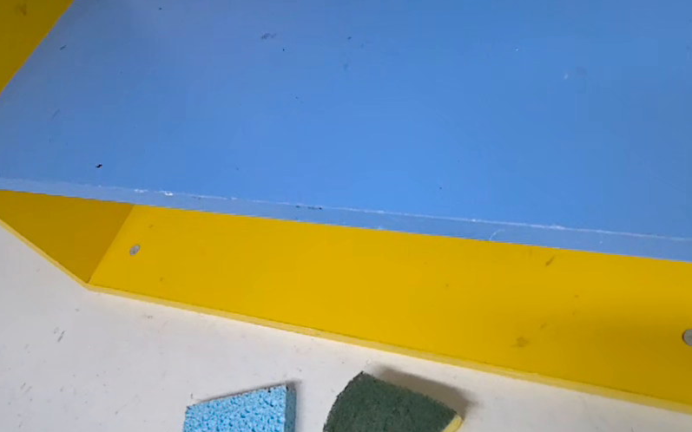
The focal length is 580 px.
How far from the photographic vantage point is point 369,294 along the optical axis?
39.0cm

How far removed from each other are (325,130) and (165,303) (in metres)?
0.244

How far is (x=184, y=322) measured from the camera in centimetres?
45.9

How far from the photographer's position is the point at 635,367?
0.291m

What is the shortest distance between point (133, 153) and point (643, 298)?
0.965ft

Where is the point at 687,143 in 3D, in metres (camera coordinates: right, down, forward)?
(0.123, -0.024, 0.205)

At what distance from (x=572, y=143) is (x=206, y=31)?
251 millimetres

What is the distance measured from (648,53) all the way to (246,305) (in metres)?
0.300

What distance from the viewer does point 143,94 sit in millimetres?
377

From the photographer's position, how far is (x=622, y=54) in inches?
9.55

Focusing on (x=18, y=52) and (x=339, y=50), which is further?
(x=18, y=52)

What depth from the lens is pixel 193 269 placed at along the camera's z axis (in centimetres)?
47.2

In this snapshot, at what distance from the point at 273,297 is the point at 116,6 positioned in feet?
0.744

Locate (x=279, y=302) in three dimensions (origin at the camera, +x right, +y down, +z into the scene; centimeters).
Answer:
(-4.6, 6.0, 41.9)

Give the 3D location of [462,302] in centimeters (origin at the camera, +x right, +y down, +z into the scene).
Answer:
(7.4, 5.2, 35.7)

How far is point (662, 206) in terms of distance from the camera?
0.194 metres

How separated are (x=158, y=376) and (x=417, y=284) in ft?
0.675

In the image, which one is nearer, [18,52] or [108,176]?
[108,176]

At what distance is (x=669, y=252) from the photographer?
191mm

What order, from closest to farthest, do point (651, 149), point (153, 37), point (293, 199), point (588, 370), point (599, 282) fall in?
point (651, 149) < point (293, 199) < point (588, 370) < point (599, 282) < point (153, 37)

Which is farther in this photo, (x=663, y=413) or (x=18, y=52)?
(x=18, y=52)

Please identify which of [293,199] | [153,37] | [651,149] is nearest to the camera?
[651,149]

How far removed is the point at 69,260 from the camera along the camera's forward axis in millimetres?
502
